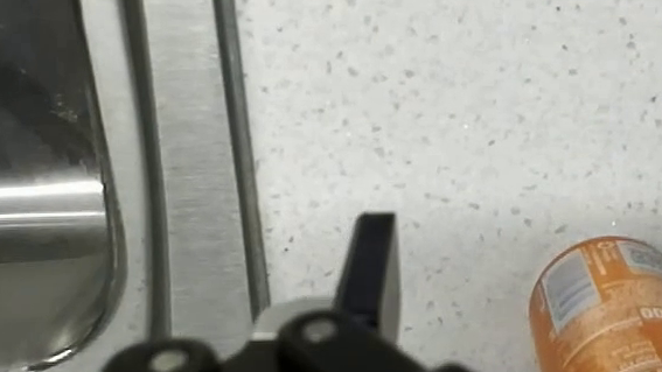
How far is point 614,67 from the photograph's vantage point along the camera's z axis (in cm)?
27.2

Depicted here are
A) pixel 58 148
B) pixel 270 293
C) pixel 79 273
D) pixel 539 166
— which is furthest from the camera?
pixel 58 148

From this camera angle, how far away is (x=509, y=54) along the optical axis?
275 millimetres

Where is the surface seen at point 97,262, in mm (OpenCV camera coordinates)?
(-102, 34, 405)

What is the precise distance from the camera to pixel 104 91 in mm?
297

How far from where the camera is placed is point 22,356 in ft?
1.129

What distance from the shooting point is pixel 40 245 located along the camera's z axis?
421 mm

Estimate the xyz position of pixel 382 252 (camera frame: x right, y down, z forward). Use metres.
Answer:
(0.009, 0.011, 0.143)

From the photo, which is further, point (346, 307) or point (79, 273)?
point (79, 273)

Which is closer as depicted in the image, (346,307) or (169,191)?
(346,307)

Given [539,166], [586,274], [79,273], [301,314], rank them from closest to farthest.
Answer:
[301,314] < [586,274] < [539,166] < [79,273]

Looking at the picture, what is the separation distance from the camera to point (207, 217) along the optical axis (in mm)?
301

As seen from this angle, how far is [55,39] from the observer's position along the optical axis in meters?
0.421

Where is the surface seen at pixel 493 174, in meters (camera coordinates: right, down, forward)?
(0.056, -0.004, 0.289)

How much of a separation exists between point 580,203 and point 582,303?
0.155 ft

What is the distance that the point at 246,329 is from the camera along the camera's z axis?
31.4 centimetres

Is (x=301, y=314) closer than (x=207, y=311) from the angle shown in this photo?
Yes

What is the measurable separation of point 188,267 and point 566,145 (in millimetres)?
137

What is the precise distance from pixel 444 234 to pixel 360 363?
7.63 inches

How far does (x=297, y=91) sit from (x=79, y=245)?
6.96 inches

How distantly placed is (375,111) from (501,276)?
75 millimetres

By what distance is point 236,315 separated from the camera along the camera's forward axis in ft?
1.025

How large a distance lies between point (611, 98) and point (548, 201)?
1.65 inches
